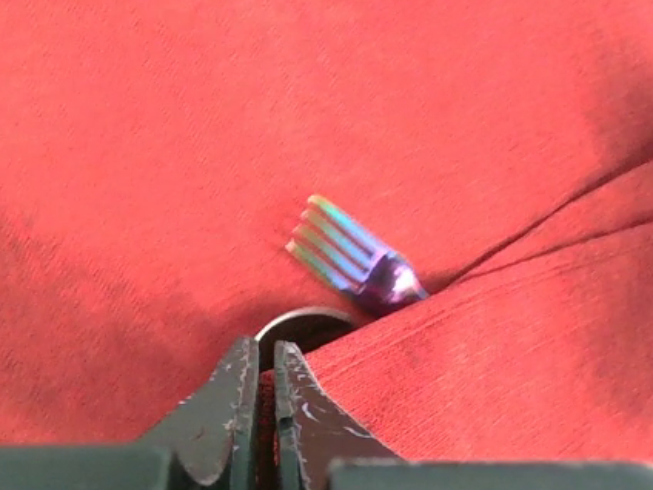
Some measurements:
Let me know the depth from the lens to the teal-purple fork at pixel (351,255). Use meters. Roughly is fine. ~0.21 m
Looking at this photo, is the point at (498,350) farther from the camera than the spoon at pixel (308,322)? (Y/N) Y
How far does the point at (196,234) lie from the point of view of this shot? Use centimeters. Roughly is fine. ~18 cm
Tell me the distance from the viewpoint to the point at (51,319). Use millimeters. ~161 mm
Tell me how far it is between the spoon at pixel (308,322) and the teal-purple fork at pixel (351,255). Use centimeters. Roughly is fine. ~3 cm
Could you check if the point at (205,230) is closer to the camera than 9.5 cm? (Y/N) N
